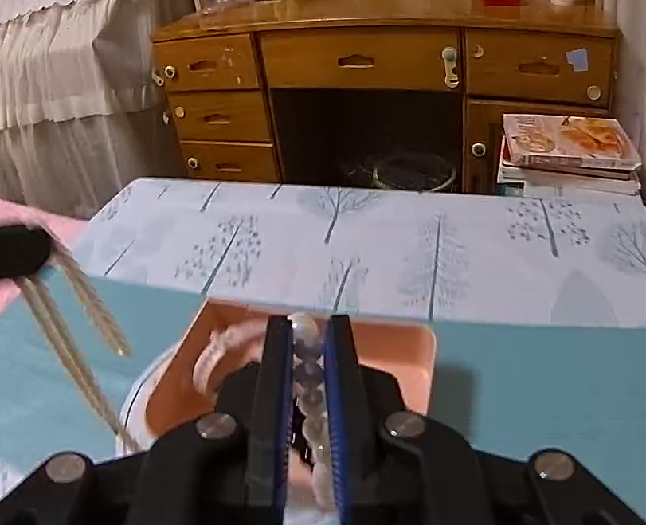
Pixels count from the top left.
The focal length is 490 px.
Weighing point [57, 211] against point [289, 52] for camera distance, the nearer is point [289, 52].
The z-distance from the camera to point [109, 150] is 1.36 meters.
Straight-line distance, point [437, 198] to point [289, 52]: 0.75 meters.
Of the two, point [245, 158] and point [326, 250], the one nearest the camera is point [326, 250].
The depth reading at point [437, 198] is 0.52 meters.
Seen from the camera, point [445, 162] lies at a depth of 1.39 meters.
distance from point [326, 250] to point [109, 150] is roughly 1.15 meters
